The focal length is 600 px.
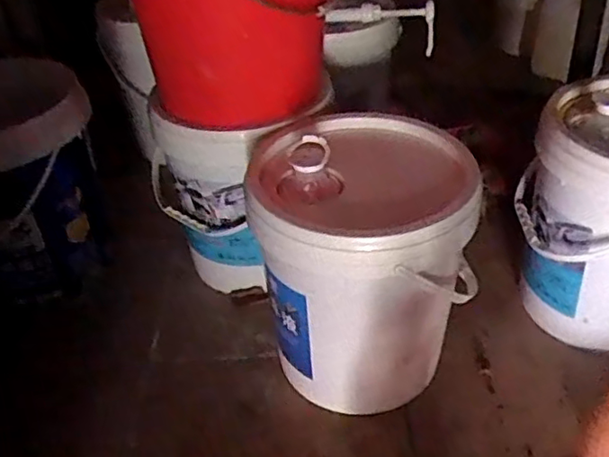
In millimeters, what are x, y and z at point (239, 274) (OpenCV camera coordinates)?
(-111, 80, 1036)

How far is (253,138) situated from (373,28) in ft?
1.41

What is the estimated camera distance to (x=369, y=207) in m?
0.73

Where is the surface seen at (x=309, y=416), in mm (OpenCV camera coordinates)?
(8, 281, 899)

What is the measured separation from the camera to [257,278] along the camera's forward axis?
1.04m

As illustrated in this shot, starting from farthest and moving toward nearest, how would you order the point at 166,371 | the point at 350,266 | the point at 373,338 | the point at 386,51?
1. the point at 386,51
2. the point at 166,371
3. the point at 373,338
4. the point at 350,266

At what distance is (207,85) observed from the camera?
3.301 feet

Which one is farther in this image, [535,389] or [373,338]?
[535,389]

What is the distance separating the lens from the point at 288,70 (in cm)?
110.7

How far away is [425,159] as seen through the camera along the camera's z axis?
81.4 cm

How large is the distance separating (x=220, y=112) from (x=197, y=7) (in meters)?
0.31

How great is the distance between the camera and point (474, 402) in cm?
90.4

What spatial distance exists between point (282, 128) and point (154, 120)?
20.3 centimetres

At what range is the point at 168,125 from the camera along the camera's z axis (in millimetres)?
875

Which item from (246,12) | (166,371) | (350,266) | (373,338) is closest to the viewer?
(350,266)

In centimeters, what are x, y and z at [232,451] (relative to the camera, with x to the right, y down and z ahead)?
(-10.2, 31.6, 85.5)

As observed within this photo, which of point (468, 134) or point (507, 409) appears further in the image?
point (468, 134)

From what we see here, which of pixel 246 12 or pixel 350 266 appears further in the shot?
pixel 246 12

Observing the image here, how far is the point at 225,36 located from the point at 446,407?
64.1 cm

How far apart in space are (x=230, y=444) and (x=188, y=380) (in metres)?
0.13

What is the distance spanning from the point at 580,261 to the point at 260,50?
1.924 feet

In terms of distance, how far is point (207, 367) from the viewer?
37.64 inches

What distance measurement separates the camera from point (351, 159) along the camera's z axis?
2.641ft
